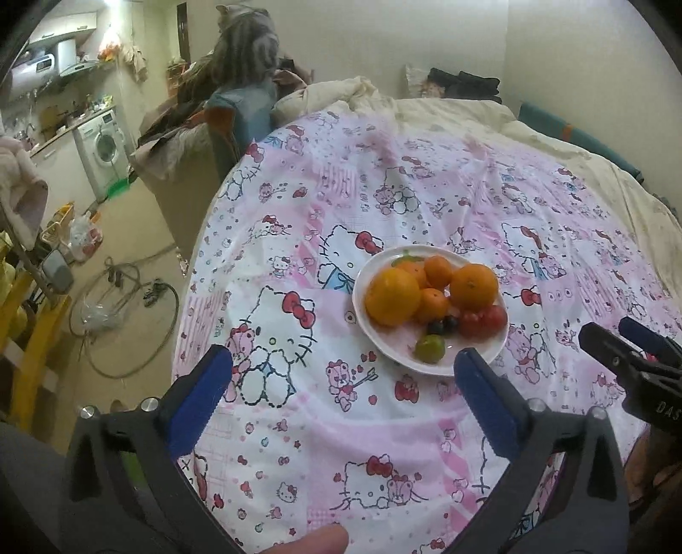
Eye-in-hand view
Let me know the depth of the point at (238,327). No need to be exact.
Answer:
0.26 m
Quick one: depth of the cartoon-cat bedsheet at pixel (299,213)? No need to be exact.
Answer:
0.40 m
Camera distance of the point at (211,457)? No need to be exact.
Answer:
0.17 m
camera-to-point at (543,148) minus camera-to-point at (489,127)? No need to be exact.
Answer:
-0.22 m
